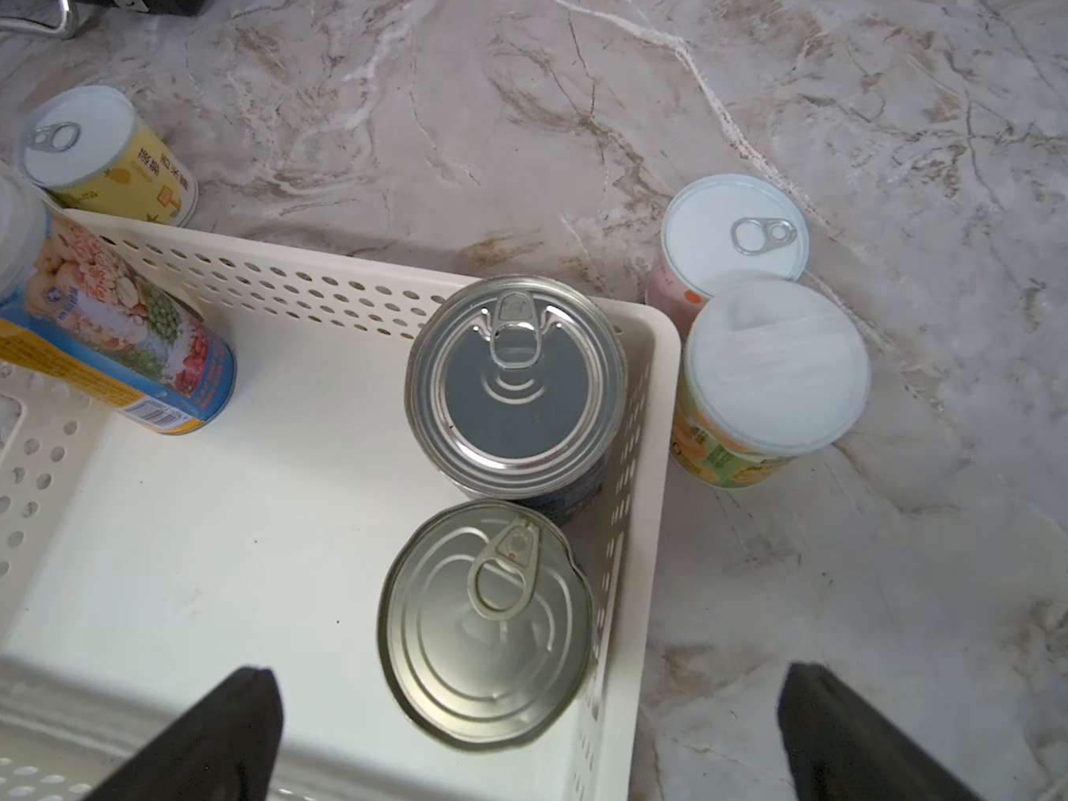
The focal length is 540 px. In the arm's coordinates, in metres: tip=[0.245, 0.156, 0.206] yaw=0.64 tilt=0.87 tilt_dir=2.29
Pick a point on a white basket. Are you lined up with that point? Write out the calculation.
White basket: at (640, 492)
Where the gripper would land if lowered straight down: (557, 667)
Offset right in the picture: about 0.032 m
Offset up in the picture: about 0.058 m
Picture right, in the arm's axes = (cos(yaw), sin(yaw)) = (cos(0.64), sin(0.64)) = (0.802, 0.597)
Picture up, in the arm's axes = (-sin(yaw), cos(yaw)) = (-0.597, 0.802)
Move = offset right * picture right + offset up * picture up = 0.032 * (0.802, 0.597) + 0.058 * (-0.597, 0.802) = (-0.009, 0.066) m
New position = tip + move = (0.245, 0.156) + (-0.009, 0.066) = (0.236, 0.222) m
Distance to move = sqrt((-0.009)^2 + 0.066^2) = 0.067 m
Lined up (within 0.02 m)? 0.067 >= 0.02, so no
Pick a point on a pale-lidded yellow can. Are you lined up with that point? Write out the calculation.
Pale-lidded yellow can: at (54, 302)
Where the gripper would land if lowered straight down: (557, 667)
Offset right in the picture: about -0.204 m
Offset up in the picture: about 0.122 m
Picture right, in the arm's axes = (cos(yaw), sin(yaw)) = (cos(0.64), sin(0.64)) = (0.802, 0.597)
Picture up, in the arm's axes = (-sin(yaw), cos(yaw)) = (-0.597, 0.802)
Move = offset right * picture right + offset up * picture up = -0.204 * (0.802, 0.597) + 0.122 * (-0.597, 0.802) = (-0.236, -0.024) m
New position = tip + move = (0.245, 0.156) + (-0.236, -0.024) = (0.009, 0.132) m
Distance to move = sqrt((-0.236)^2 + (-0.024)^2) = 0.237 m
Lined up (within 0.02 m)? 0.237 >= 0.02, so no
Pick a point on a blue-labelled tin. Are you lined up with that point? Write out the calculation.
Blue-labelled tin: at (515, 377)
Where the gripper would land if lowered straight down: (557, 667)
Offset right in the picture: about -0.017 m
Offset up in the picture: about 0.095 m
Picture right, in the arm's axes = (cos(yaw), sin(yaw)) = (cos(0.64), sin(0.64)) = (0.802, 0.597)
Picture up, in the arm's axes = (-sin(yaw), cos(yaw)) = (-0.597, 0.802)
Move = offset right * picture right + offset up * picture up = -0.017 * (0.802, 0.597) + 0.095 * (-0.597, 0.802) = (-0.070, 0.066) m
New position = tip + move = (0.245, 0.156) + (-0.070, 0.066) = (0.175, 0.222) m
Distance to move = sqrt((-0.070)^2 + 0.066^2) = 0.096 m
Lined up (within 0.02 m)? 0.096 >= 0.02, so no
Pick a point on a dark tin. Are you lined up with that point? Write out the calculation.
Dark tin: at (482, 626)
Where the gripper would land if lowered straight down: (557, 667)
Offset right in the picture: about -0.025 m
Offset up in the picture: about 0.011 m
Picture right, in the arm's axes = (cos(yaw), sin(yaw)) = (cos(0.64), sin(0.64)) = (0.802, 0.597)
Picture up, in the arm's axes = (-sin(yaw), cos(yaw)) = (-0.597, 0.802)
Move = offset right * picture right + offset up * picture up = -0.025 * (0.802, 0.597) + 0.011 * (-0.597, 0.802) = (-0.027, -0.006) m
New position = tip + move = (0.245, 0.156) + (-0.027, -0.006) = (0.218, 0.150) m
Distance to move = sqrt((-0.027)^2 + (-0.006)^2) = 0.028 m
Lined up (within 0.02 m)? 0.028 >= 0.02, so no
